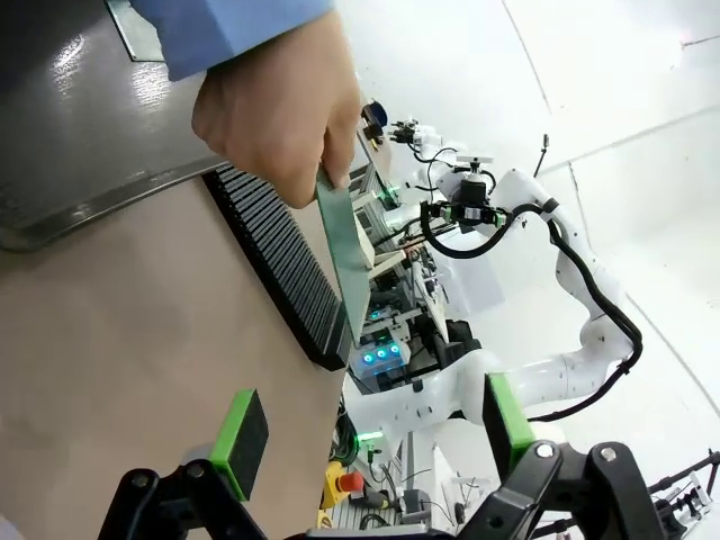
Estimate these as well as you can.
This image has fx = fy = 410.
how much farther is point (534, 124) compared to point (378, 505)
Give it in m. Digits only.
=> 2.92
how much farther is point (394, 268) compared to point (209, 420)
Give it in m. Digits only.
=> 2.23
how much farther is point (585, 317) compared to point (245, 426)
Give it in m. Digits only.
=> 3.61
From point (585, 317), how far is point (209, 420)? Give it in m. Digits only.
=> 4.18
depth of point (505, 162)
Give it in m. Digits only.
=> 4.08
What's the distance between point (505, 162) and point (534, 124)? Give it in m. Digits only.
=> 0.53
